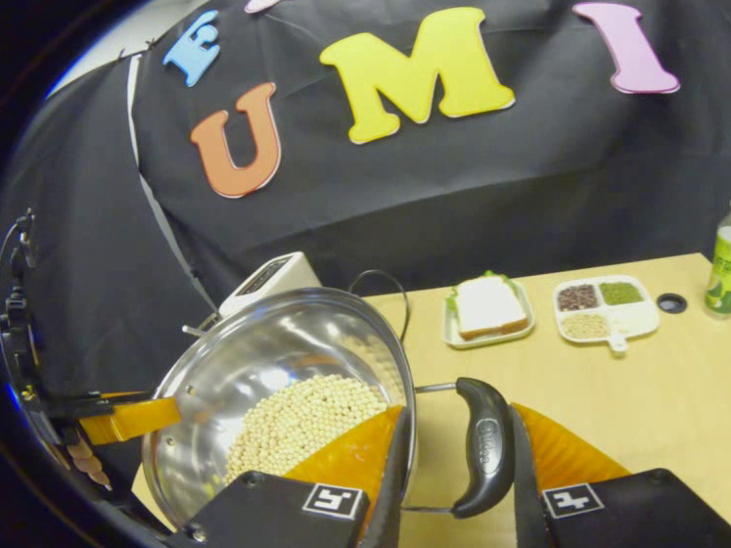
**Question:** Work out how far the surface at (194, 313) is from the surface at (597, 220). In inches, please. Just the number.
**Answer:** 47.2

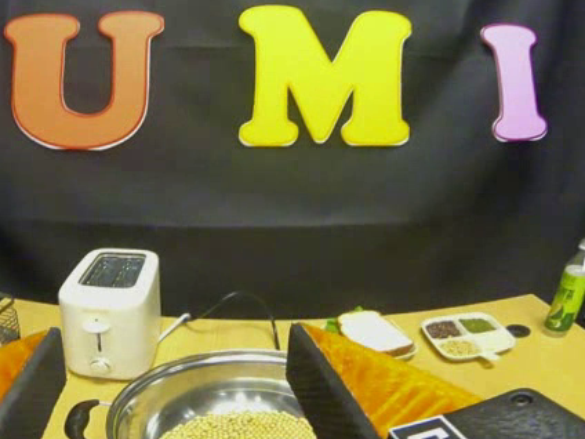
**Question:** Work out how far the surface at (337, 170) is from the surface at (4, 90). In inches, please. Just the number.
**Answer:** 25.9

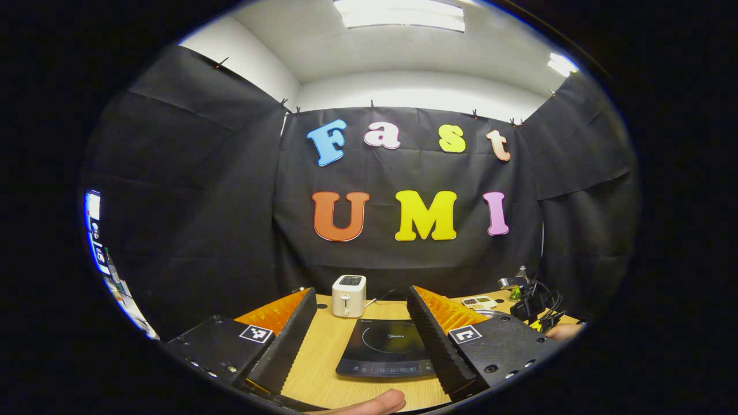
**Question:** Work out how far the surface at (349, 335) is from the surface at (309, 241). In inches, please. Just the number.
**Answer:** 23.6

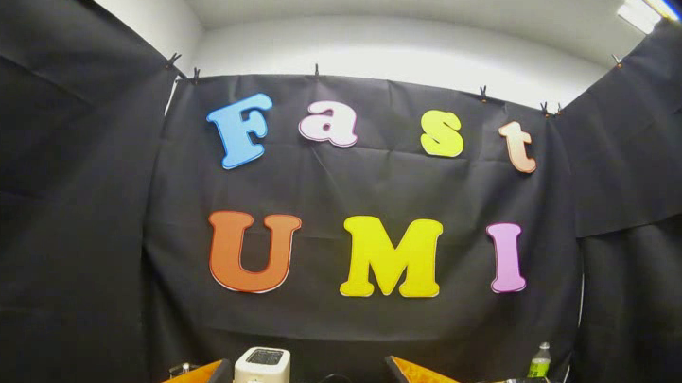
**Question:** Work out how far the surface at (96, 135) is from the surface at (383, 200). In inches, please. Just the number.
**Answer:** 37.8

